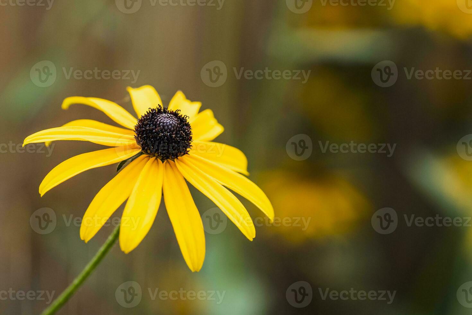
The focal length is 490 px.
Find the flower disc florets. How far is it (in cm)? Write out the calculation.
Position in the image: (163, 133)
Edges: (136, 124), (191, 142)
Size in pixels = √((191 − 136)² + (142 − 124)²) = 58 px
Real size ≈ 1.7 cm
Depth = focal length × real size ÷ size in pixels = 490 × 1.7 ÷ 58 = 14.4 cm
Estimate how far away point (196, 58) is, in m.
0.273
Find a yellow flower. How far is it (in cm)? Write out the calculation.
Position in the image: (157, 168)
Edges: (36, 132), (272, 210)
Size in pixels = √((272 − 36)² + (210 − 132)²) = 249 px
Real size ≈ 6.8 cm
Depth = focal length × real size ÷ size in pixels = 490 × 6.8 ÷ 249 = 13.4 cm
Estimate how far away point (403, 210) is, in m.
0.262
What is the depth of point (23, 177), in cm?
22.6
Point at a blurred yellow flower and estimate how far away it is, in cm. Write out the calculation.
Position in the image: (314, 206)
Edges: (267, 194), (371, 211)
Size in pixels = √((371 − 267)² + (211 − 194)²) = 105 px
Real size ≈ 5.6 cm
Depth = focal length × real size ÷ size in pixels = 490 × 5.6 ÷ 105 = 26.1 cm
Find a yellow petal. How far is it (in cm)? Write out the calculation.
Position in the image: (81, 136)
Edges: (27, 137), (133, 138)
Size in pixels = √((133 − 27)² + (138 − 137)²) = 106 px
Real size ≈ 2.8 cm
Depth = focal length × real size ÷ size in pixels = 490 × 2.8 ÷ 106 = 12.9 cm
